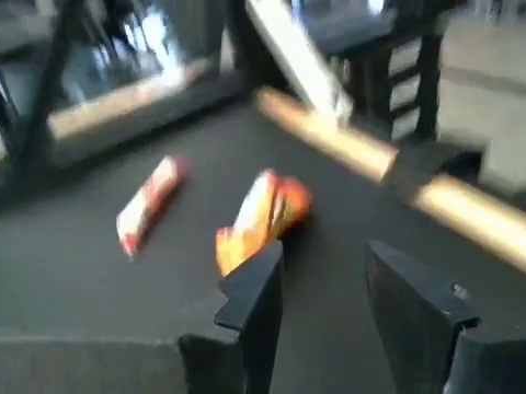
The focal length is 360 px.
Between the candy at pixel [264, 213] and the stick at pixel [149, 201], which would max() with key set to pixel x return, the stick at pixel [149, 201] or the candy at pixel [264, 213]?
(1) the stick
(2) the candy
2
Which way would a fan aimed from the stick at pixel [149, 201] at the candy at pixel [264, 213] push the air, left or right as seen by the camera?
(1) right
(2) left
1
